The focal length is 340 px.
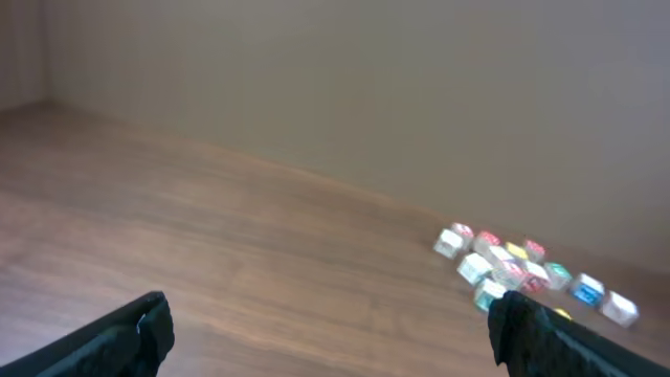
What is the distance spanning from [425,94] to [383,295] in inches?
13.29

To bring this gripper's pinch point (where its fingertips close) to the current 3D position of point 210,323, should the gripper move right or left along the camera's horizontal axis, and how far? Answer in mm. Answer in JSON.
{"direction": "left", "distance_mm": 123}

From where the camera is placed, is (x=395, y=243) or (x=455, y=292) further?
(x=395, y=243)

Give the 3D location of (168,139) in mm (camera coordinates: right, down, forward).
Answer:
(-309, -91, 620)

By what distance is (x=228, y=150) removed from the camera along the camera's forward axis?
649 mm

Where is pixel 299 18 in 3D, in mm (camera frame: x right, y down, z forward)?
(-57, -268, 530)

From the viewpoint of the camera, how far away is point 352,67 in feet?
1.836

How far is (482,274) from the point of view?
1.615 feet

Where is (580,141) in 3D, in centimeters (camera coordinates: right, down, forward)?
(42.5, -8.3, 58.7)

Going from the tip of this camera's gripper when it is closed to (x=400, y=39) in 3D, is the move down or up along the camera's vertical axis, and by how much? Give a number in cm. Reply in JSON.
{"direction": "up", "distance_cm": 26.9}

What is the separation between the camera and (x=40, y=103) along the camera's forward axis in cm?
60.4

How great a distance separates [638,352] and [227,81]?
0.749m

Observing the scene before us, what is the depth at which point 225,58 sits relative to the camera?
1.870 ft

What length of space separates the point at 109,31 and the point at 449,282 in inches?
26.77

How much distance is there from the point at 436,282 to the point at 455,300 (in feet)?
0.116

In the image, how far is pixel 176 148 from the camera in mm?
602

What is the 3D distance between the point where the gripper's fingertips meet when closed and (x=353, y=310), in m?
0.321

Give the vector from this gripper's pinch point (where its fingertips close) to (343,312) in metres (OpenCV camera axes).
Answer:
(0.009, 0.108, 0.295)

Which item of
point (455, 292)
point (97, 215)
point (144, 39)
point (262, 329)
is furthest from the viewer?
point (144, 39)

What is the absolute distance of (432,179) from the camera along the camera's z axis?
2.125ft

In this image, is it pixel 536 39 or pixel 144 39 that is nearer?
pixel 536 39

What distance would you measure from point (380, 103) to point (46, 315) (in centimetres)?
51.0

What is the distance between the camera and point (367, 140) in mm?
621

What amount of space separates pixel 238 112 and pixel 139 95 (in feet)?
0.604

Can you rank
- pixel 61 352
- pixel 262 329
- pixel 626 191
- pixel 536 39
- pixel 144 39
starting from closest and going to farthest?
1. pixel 61 352
2. pixel 262 329
3. pixel 536 39
4. pixel 144 39
5. pixel 626 191

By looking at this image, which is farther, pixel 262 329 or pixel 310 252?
pixel 310 252

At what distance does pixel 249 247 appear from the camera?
43.7 centimetres
